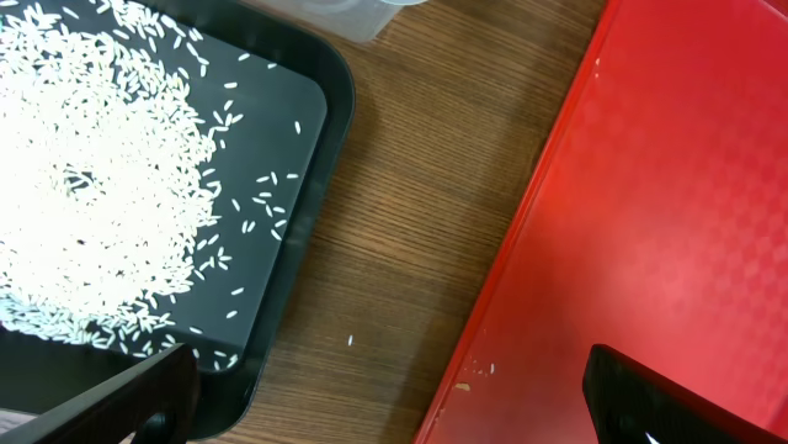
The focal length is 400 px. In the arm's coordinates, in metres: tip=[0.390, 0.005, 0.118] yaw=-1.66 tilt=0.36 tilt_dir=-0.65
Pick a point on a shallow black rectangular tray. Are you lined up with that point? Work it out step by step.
Shallow black rectangular tray: pixel (51, 370)
Going straight down, the gripper lands at: (348, 249)
Error right in the picture ≈ -0.141 m
Error up in the picture ≈ -0.051 m
Picture right, in the arm's axes = (cos(yaw), sin(yaw)) = (cos(-1.66), sin(-1.66)) = (-0.089, -0.996)
Picture up, in the arm's axes = (-sin(yaw), cos(yaw)) = (0.996, -0.089)
Move = error right · picture right + error up · picture up = -0.141 · (-0.089, -0.996) + (-0.051) · (0.996, -0.089) = (-0.038, 0.145) m
Goal = tip + move = (0.390, 0.005) + (-0.038, 0.145) = (0.352, 0.150) m
Distance to move = √((-0.038)² + 0.145²) = 0.150 m
Lined up (within 0.02 m)? 0.150 ≥ 0.02, so no
